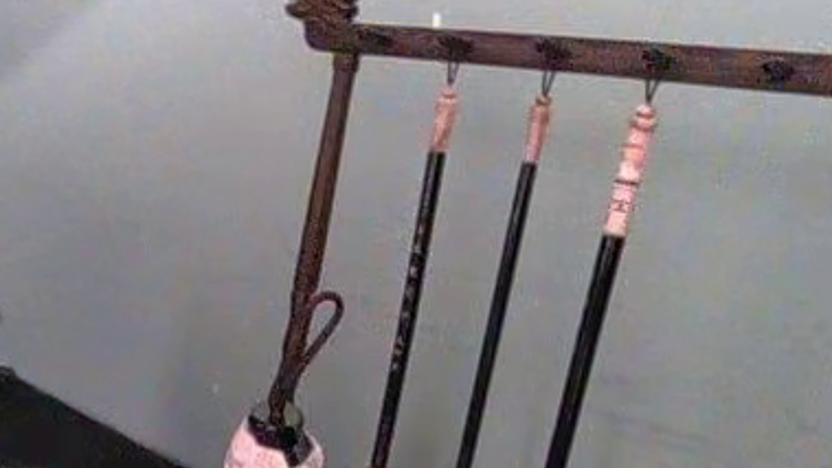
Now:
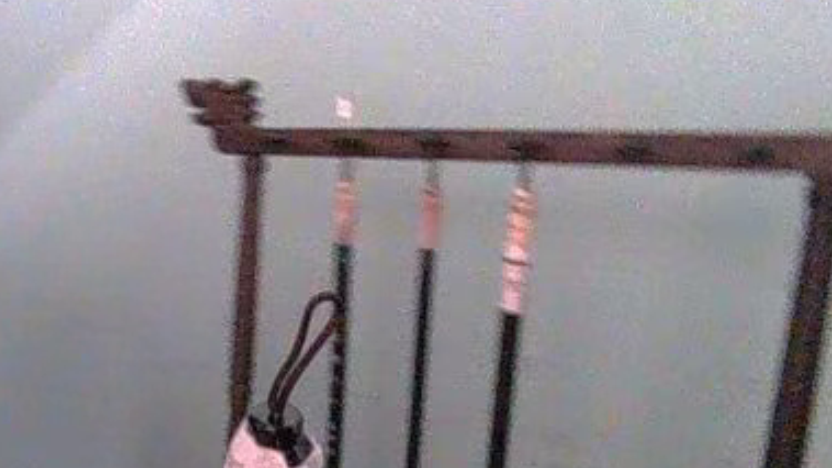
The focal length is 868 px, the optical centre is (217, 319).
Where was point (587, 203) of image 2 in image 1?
[713, 122]
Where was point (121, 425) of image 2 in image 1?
[166, 330]
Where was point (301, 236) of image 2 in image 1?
[387, 142]
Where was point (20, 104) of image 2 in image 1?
out of view
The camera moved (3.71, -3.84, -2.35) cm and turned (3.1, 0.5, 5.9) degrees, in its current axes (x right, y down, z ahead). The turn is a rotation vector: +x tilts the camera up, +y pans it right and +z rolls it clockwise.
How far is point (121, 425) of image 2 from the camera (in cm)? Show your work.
In image 1: (166, 330)
Lens distortion: small
Without the rotation = (166, 330) rotated by (-3.1, -0.5, -5.9) degrees = (162, 383)
Shift in y = 383 - 425 = -42 px
Pixels from centre = 383 - 319 = 64 px
Depth = (focal length * move down - pixels from centre * move ahead) / shift = (868 * (-3.84) - 64 * (-2.35)) / (-42) = (-3333.12 - (-150.4)) / (-42) = -3182.72 / (-42) = 75.8 cm
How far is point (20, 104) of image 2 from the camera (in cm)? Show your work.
In image 1: out of view, so can't triangulate
Estimated depth: about 76.9 cm
